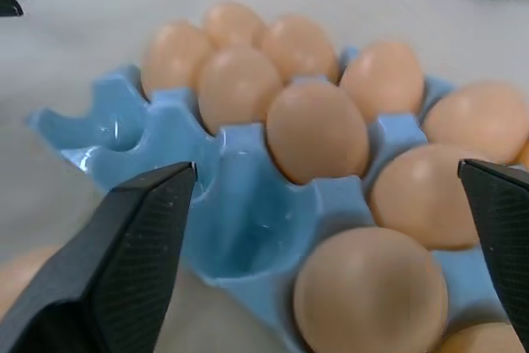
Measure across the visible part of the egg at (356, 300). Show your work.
Real span ≈ 4.5 cm
Endpoints: (293, 300), (448, 300)
Apparent span = 448 - 293 = 155 px
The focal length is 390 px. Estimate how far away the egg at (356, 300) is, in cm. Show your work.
Distance from the camera = focal length * real span / apparent span = 390 * 4.5 / 155 = 11.3 cm
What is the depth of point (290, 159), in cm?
15.4
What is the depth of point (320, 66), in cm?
19.4
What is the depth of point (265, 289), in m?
0.12
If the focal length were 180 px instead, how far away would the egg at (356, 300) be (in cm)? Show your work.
Distance from the camera = focal length * real span / apparent span = 180 * 4.5 / 155 = 5.2 cm
